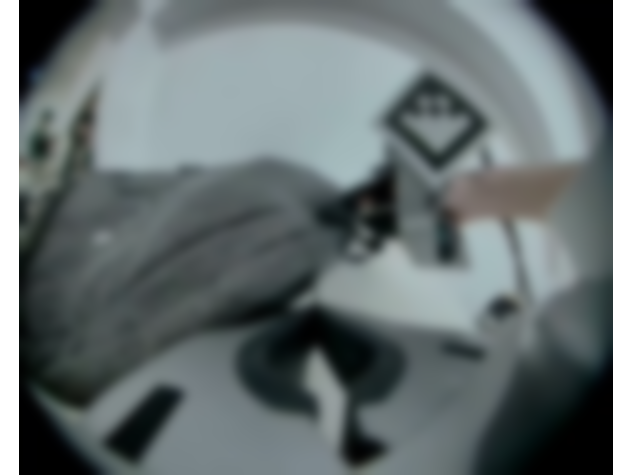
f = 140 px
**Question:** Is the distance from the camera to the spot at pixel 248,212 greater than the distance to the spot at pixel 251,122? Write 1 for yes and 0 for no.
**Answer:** 0

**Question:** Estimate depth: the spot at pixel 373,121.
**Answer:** 7.8 centimetres

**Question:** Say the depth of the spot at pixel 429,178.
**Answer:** 6.9 centimetres

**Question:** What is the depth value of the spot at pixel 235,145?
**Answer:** 34.9 centimetres

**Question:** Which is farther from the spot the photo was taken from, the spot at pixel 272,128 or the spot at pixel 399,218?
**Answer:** the spot at pixel 272,128

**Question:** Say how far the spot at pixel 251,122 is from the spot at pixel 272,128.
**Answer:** 7.2 centimetres

